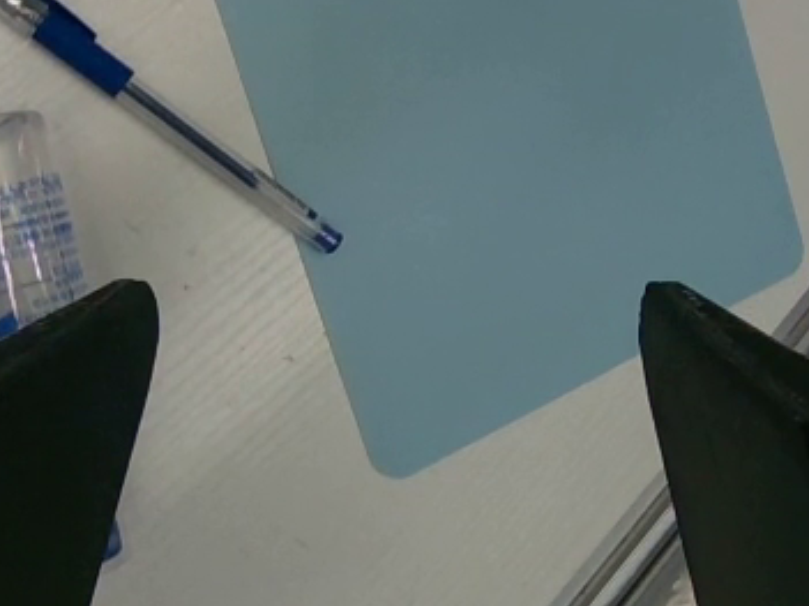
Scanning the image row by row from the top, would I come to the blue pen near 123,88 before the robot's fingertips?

Yes.

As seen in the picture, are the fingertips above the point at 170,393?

Yes.

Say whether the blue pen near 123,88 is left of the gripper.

Yes.

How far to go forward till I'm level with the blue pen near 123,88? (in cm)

11.6 cm.

